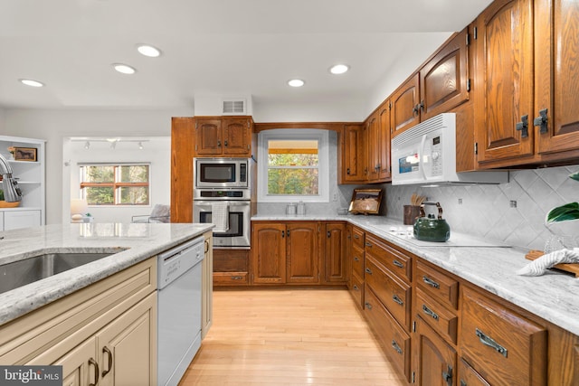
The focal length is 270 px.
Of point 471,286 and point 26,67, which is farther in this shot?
point 26,67

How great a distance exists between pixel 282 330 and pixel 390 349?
3.01 feet

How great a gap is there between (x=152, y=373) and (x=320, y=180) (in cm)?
308

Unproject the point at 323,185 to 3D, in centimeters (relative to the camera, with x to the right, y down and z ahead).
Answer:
(49, -11, 390)

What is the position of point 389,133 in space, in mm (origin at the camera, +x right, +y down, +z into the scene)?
(955, -570, 2557)

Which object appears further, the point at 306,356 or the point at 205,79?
the point at 205,79

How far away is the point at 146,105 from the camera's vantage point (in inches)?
148

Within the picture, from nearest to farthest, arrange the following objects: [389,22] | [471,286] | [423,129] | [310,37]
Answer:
[471,286] → [389,22] → [423,129] → [310,37]

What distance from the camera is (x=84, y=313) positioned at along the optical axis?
83cm

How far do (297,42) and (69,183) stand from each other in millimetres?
4006

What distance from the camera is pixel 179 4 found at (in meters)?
1.38

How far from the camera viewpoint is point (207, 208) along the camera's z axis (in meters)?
3.30

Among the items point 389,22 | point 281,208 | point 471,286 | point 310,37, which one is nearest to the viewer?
point 471,286

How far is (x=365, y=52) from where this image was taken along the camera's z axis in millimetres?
2400

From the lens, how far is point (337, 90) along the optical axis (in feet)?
10.8

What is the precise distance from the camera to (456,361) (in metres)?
1.06

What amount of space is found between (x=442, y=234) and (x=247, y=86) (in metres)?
2.55

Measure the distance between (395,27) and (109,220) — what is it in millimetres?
8227

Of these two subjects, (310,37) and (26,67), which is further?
(26,67)

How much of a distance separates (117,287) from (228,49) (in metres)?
2.08

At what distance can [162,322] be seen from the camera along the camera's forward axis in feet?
4.43

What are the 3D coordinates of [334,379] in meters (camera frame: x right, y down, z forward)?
(0.29, 1.19, 1.70)

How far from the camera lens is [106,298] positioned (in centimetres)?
93
